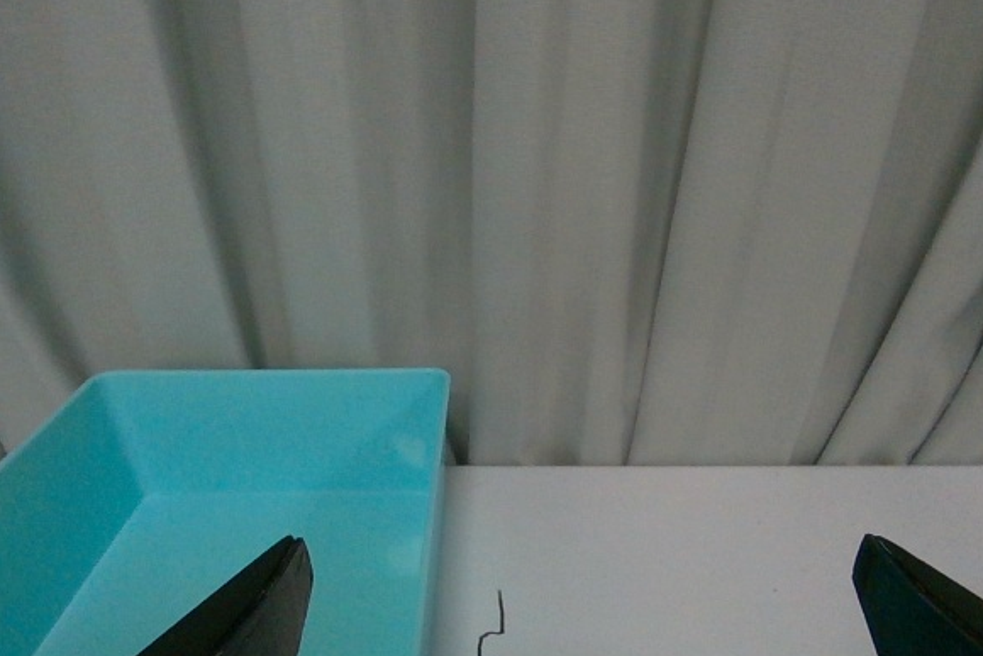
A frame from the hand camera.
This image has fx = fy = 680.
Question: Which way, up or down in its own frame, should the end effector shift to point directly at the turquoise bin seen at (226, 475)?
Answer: down

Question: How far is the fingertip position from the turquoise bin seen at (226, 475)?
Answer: 447 millimeters

